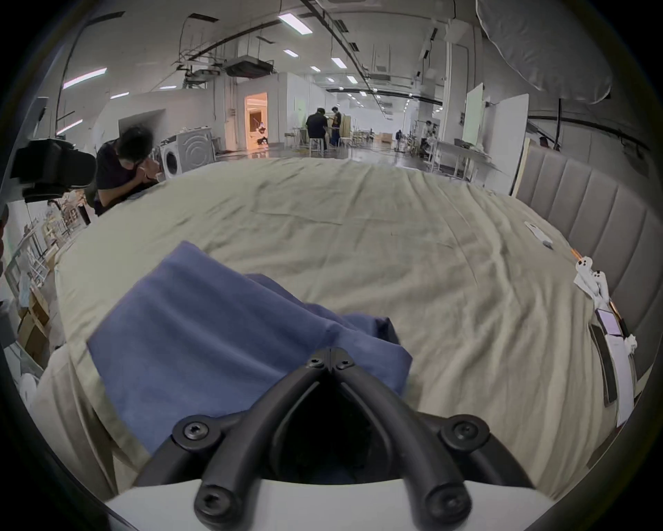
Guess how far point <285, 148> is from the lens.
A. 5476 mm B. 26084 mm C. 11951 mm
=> A
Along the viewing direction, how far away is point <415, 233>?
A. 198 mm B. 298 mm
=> B
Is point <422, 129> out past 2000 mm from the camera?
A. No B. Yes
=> B
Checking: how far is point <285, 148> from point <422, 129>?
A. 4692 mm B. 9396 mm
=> A
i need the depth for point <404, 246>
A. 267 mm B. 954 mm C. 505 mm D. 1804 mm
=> A
